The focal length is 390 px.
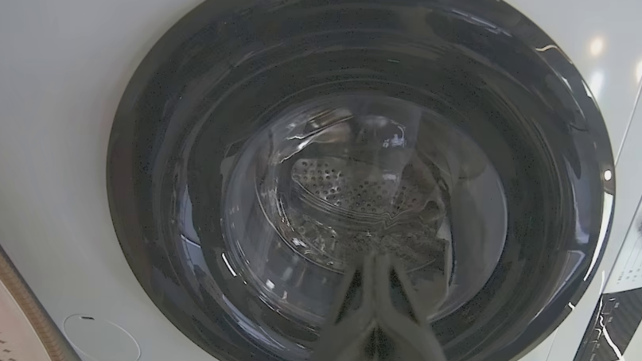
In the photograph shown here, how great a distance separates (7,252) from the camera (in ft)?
1.521

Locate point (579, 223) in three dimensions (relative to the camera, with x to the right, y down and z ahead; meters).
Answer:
(0.246, 0.041, 0.332)

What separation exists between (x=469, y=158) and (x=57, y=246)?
0.443 meters

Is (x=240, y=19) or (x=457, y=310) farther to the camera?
(x=457, y=310)

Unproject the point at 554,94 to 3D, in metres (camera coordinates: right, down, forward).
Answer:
(0.188, -0.071, 0.289)

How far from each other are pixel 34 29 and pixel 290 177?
0.788 feet

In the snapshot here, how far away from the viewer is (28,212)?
434 mm

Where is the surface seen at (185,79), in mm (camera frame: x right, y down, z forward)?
(-105, -79, 327)

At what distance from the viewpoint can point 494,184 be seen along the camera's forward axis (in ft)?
1.150

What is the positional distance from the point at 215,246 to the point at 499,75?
12.50 inches

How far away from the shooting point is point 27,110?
38.3cm

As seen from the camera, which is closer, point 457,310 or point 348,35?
point 348,35

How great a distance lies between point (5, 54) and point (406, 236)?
399 millimetres

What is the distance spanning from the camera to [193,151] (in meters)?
0.363

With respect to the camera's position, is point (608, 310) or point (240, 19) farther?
point (608, 310)

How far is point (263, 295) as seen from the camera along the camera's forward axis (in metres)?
0.443

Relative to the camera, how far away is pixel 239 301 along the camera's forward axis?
17.29 inches

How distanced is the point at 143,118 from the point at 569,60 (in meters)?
0.348

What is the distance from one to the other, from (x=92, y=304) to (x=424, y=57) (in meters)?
0.464

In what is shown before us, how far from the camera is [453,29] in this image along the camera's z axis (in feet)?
0.926

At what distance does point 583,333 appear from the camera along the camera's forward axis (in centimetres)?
43.9
